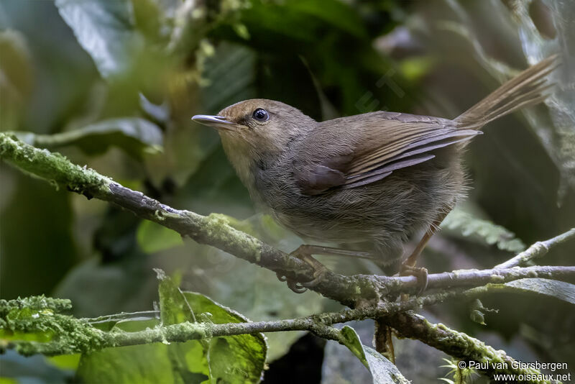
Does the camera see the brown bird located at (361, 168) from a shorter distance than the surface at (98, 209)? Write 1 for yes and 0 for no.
1

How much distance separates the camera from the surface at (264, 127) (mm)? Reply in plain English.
The z-distance from the camera to the surface at (264, 127) is 256 millimetres.

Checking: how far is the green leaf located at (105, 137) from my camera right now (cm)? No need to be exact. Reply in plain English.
Along the camera's viewing axis, the green leaf located at (105, 137) is 32 centimetres out.

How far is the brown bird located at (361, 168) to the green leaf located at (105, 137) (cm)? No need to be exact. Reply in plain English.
The vector from the brown bird located at (361, 168) to the green leaf located at (105, 137) has a length of 11 centimetres.

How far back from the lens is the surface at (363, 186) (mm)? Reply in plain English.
The range from the camera to the surface at (363, 186) is 254 millimetres.

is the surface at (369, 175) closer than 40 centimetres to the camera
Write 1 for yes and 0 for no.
1

